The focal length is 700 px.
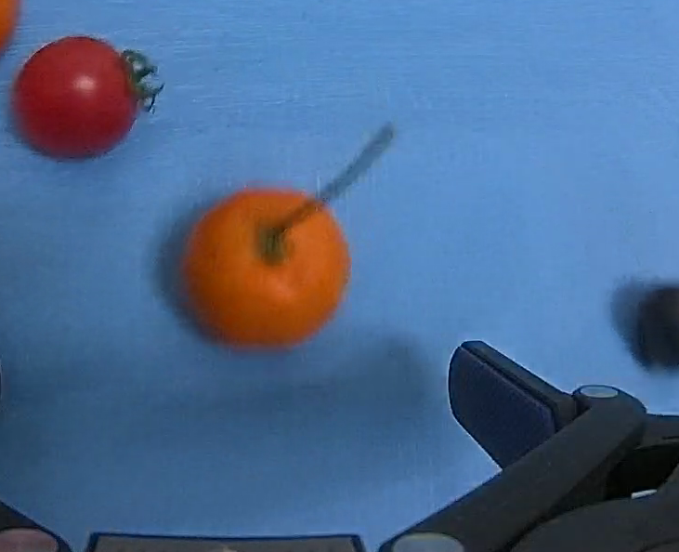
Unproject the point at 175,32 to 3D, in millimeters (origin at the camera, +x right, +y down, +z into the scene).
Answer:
(-47, -70, 186)

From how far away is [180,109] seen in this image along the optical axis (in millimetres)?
179

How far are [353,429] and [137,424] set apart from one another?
0.051 m

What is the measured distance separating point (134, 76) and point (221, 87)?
0.106 ft

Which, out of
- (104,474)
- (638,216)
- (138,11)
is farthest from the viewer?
(638,216)

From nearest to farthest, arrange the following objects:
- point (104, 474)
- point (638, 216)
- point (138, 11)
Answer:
point (104, 474), point (138, 11), point (638, 216)

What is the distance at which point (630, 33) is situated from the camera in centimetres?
23.7

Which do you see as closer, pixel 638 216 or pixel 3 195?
pixel 3 195

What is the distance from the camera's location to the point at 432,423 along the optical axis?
17.0cm

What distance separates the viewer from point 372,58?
0.201m

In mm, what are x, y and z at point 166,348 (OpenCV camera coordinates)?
(-40, 18, 159)

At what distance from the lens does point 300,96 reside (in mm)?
190

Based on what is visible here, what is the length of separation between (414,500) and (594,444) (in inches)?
3.31

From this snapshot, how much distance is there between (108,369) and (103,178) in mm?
49

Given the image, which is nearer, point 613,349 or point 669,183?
point 613,349

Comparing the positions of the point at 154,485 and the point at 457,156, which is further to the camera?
the point at 457,156

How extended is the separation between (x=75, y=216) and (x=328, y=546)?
0.406ft

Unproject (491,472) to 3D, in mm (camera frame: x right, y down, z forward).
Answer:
(40, 51, 170)

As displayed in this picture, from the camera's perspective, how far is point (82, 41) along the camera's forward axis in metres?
0.153

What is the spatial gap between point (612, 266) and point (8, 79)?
0.184 m

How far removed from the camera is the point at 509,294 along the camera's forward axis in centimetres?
18.8

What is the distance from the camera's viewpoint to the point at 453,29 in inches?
8.38

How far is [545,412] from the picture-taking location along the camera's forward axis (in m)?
0.106
